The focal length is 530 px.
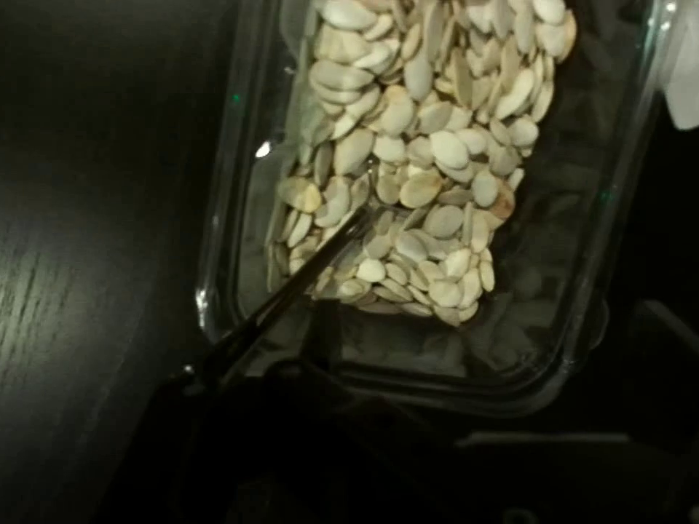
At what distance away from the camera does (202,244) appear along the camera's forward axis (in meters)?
0.24

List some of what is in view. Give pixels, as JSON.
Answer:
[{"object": "thin utensil", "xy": [309, 271]}]

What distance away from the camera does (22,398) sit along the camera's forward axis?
24.5 centimetres

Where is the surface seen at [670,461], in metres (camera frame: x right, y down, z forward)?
(0.054, 0.034, 0.087)

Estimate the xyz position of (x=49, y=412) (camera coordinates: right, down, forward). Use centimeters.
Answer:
(-13.4, 6.7, 24.7)

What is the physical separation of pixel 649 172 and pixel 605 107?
4.3 centimetres

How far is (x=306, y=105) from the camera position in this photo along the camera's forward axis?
219mm

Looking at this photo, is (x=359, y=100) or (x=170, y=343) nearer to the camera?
(x=359, y=100)

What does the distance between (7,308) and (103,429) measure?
0.221 feet

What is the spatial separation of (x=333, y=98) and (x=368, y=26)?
0.100 feet

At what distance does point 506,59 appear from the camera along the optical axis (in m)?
0.22

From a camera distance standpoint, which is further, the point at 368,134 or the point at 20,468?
the point at 20,468

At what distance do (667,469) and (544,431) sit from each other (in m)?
0.20

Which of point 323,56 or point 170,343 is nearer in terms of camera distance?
point 323,56

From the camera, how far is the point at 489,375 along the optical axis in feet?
0.82

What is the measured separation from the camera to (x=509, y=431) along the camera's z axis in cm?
26.8

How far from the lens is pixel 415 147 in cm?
22.0

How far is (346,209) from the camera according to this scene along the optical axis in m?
0.23
